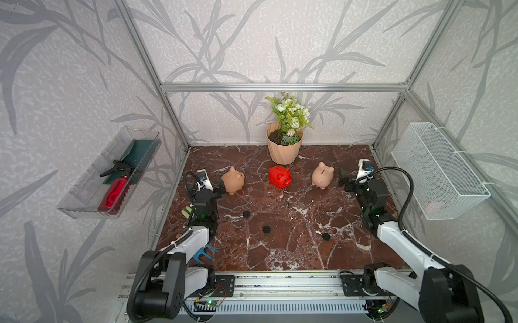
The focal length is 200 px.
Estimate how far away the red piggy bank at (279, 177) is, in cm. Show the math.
Physical span ~ 11.1 cm
Endpoints: (268, 177), (290, 177)
Span in the image = 290 - 268 = 22 px
Distance from the camera = focal length * physical span / span in the image = 200 * 11.1 / 22 = 100.9 cm
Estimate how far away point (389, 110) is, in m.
1.087
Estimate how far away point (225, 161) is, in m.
1.149
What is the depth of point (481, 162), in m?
0.652
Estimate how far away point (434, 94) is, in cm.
83.6
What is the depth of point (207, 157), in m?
1.174
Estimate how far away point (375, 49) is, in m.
0.855
